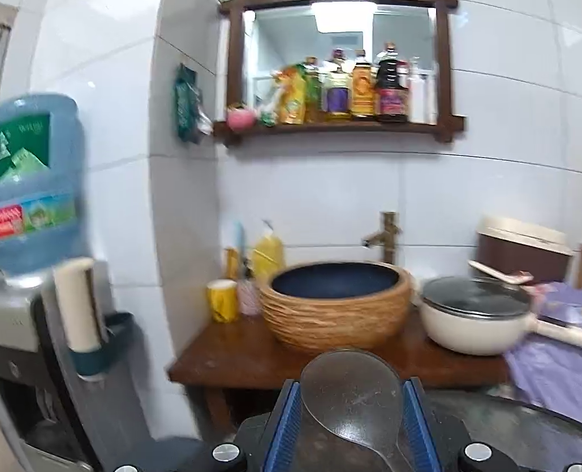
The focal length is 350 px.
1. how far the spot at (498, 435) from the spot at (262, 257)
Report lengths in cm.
80.5 centimeters
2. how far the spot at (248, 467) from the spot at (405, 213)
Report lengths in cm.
104.9 centimeters
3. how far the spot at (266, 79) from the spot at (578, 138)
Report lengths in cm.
109.4 centimeters
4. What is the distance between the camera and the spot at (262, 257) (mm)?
1058 millimeters
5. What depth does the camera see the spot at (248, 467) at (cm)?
7.0 centimeters
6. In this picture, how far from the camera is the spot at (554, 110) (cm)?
89.1 centimeters
